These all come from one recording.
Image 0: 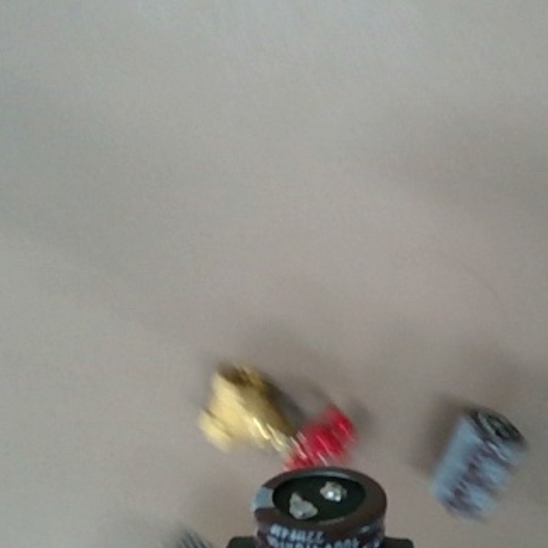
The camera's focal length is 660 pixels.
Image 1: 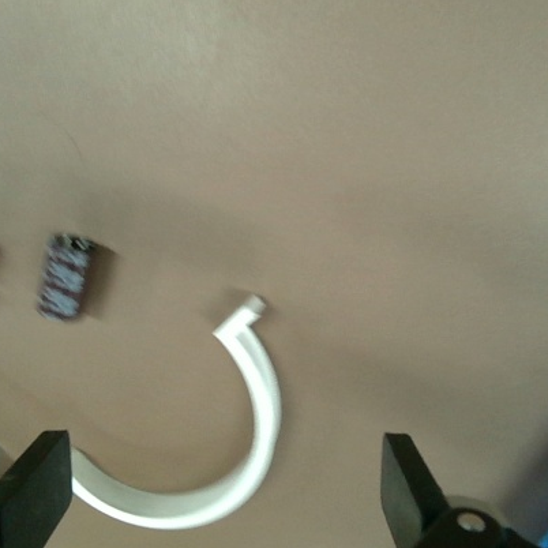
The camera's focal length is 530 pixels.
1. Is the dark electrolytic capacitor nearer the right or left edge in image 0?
Right.
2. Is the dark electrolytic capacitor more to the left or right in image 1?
Left.
